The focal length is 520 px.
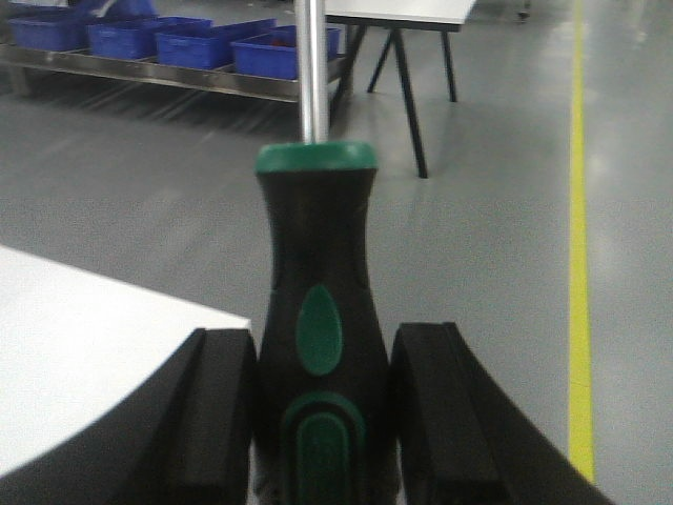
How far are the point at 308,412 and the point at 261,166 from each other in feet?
0.17

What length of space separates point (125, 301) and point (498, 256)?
1558 mm

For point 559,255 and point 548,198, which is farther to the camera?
point 548,198

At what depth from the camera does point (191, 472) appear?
7.6 cm

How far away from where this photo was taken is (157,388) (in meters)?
0.09

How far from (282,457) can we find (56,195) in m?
2.54

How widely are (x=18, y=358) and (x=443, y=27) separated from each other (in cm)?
183.6

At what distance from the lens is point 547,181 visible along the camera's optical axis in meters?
2.40

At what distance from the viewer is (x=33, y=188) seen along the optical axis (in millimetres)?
2381

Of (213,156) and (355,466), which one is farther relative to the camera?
(213,156)

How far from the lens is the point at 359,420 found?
102mm

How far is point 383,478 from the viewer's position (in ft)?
0.34

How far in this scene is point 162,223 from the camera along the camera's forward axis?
2.15 metres

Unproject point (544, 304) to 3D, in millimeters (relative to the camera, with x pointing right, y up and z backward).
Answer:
(724, -250, -1733)

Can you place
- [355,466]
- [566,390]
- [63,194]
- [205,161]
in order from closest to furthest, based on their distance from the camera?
1. [355,466]
2. [566,390]
3. [63,194]
4. [205,161]

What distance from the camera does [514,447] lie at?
76 millimetres

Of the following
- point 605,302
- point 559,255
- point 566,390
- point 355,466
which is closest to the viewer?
point 355,466

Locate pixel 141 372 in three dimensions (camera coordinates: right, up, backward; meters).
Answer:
(-0.202, -0.158, -0.572)

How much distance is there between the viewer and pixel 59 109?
3144 mm

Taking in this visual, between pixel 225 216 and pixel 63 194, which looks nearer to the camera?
pixel 225 216

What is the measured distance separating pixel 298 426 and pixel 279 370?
0.01m

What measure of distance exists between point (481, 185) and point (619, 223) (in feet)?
1.88

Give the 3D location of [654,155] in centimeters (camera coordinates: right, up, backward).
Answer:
(164.3, 37.0, -261.9)
